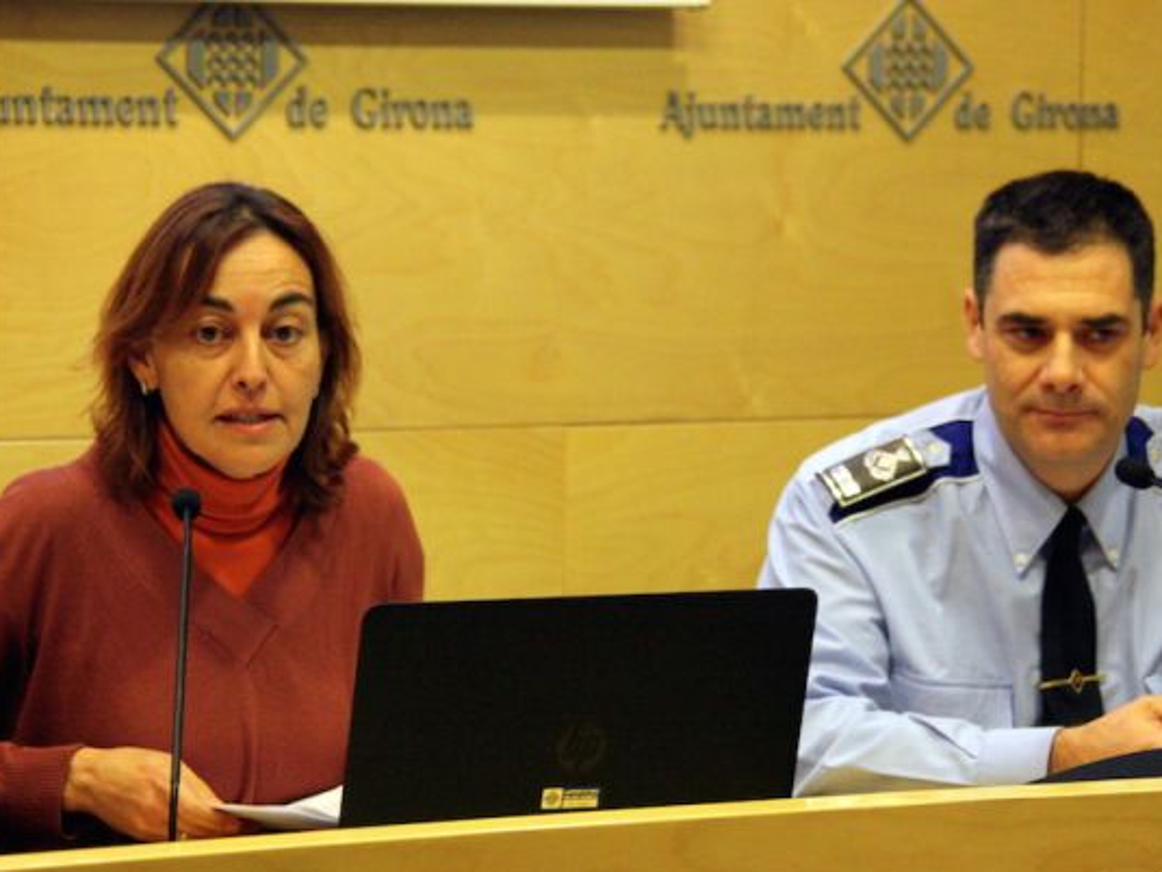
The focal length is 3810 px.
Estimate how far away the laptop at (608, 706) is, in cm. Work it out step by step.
Edge pixels: (351, 715), (805, 697)
Real span parallel to the image plane ≈ 30.9 cm
Span in the image = √((805 − 351)² + (715 − 697)²) = 454 px
Depth = focal length × real span / span in the image = 3810 × 30.9 / 454 = 259.3 cm
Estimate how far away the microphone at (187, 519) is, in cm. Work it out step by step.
Edge pixels: (182, 489), (178, 839)
Real span parallel to the image plane ≈ 25.1 cm
Span in the image = √((182 − 178)² + (839 − 489)²) = 350 px
Depth = focal length × real span / span in the image = 3810 × 25.1 / 350 = 273.2 cm
